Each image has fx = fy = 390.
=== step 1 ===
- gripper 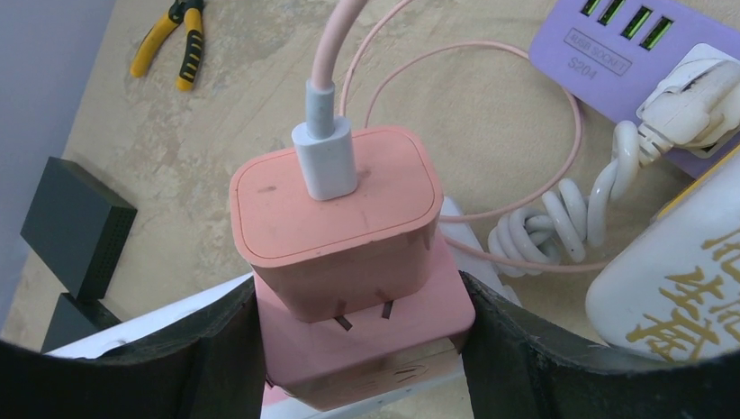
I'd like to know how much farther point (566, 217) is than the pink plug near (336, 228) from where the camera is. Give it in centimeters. 9.0
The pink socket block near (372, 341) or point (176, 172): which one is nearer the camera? pink socket block near (372, 341)
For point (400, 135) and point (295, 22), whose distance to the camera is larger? point (295, 22)
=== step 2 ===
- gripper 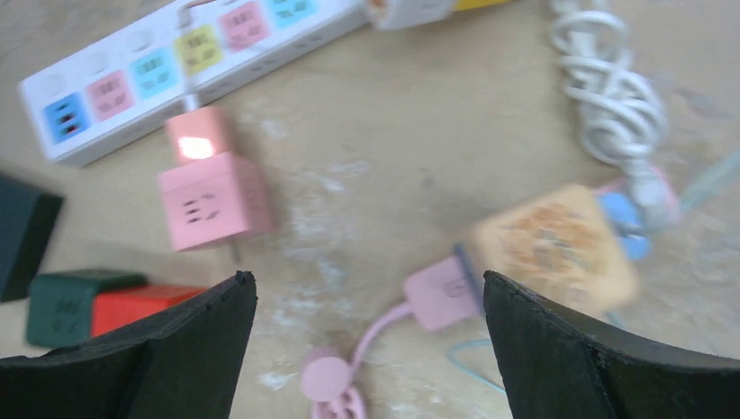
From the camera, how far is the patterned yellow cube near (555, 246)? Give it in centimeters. 16.6
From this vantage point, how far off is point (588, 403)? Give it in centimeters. 7.5
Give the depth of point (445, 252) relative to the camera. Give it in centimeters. 31.3
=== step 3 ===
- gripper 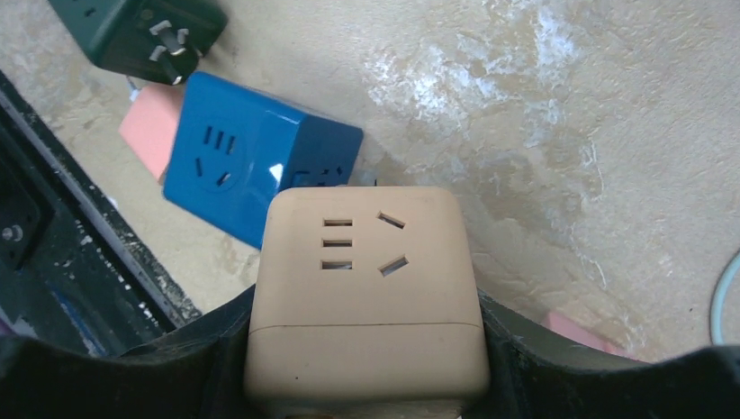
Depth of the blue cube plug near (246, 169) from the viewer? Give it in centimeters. 15.5
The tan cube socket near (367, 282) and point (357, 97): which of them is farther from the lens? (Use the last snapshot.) point (357, 97)
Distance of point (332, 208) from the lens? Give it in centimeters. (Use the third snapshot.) 10.7
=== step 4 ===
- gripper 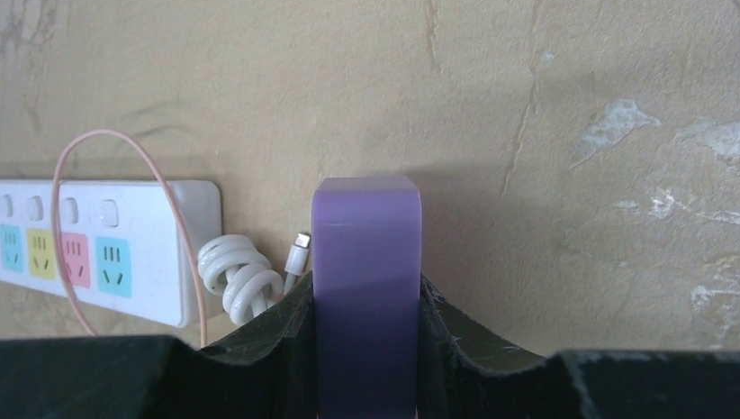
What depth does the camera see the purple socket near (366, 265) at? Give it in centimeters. 10.9
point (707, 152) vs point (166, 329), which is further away point (166, 329)
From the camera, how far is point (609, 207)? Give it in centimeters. 13.8
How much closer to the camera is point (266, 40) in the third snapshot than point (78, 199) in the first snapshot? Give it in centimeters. 18.6
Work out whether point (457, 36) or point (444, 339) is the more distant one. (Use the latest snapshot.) point (457, 36)
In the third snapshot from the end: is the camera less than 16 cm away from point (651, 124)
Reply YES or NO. NO
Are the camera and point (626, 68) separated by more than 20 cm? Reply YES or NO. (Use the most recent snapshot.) NO
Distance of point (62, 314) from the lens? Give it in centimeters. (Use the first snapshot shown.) 38.5
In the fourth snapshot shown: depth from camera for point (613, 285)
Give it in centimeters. 13.9
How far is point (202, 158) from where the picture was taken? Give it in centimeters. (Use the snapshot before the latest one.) 16.3
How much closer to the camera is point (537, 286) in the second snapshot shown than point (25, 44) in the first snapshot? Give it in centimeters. 28.9
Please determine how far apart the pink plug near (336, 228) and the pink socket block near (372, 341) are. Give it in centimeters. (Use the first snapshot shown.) 3.9
